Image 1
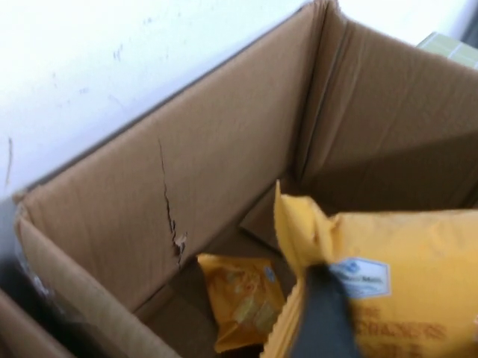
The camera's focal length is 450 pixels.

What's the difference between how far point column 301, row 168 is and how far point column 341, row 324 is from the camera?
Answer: 16.2 inches
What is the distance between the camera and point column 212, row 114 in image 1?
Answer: 12.4 inches
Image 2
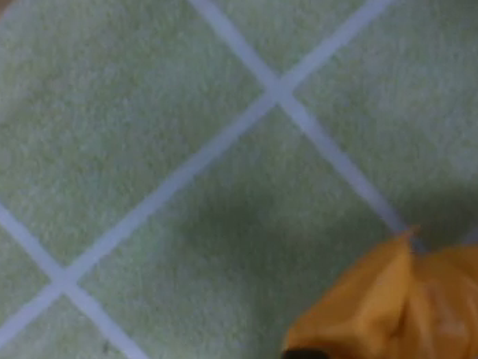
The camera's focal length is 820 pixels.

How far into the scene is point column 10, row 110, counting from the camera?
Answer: 5.8 inches
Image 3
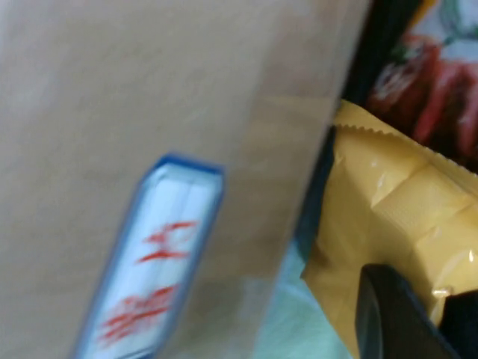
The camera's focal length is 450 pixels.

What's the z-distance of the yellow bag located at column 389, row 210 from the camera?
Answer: 4.4 inches
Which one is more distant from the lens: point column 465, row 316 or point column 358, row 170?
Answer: Point column 358, row 170
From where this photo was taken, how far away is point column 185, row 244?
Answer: 3.8 inches
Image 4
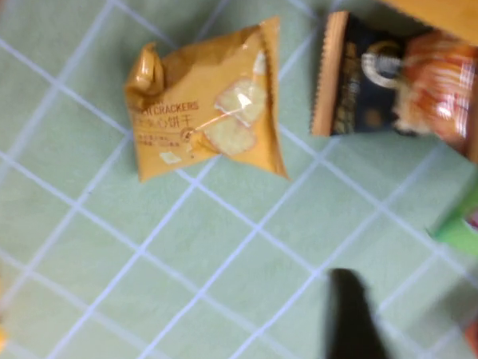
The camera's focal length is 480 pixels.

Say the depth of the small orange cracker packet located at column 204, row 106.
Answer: 8.4 inches
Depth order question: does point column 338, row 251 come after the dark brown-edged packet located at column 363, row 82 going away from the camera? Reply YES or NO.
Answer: YES
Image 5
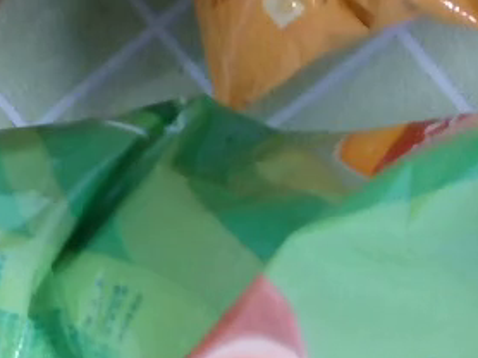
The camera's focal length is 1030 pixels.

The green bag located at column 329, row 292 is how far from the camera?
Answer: 5.9 inches
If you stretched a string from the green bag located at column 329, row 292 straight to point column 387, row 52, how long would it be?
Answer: 5.7 inches
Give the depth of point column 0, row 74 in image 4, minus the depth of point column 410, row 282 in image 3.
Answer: 5.1 inches
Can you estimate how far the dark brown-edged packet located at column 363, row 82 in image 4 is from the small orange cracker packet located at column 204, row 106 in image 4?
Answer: 2.8 inches
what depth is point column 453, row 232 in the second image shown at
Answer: 5.9 inches
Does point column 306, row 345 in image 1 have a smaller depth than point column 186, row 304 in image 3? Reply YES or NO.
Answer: YES
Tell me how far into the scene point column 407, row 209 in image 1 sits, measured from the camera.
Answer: 16.9 inches
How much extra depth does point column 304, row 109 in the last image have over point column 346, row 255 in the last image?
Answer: 5.5 inches
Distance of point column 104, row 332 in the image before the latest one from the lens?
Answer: 10.7 inches
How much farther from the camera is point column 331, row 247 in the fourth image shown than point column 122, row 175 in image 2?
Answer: 4.1 inches
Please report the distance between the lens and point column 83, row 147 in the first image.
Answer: 10.0 inches
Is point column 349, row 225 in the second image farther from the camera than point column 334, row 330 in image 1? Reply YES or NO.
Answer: YES
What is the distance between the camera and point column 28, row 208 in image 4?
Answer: 10.0 inches
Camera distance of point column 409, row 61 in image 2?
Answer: 5.8 inches
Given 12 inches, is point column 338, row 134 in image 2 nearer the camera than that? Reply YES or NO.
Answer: YES
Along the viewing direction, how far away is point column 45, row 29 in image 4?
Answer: 9.0 inches
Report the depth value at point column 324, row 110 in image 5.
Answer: 11.3 inches
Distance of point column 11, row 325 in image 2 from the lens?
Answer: 6.0 inches
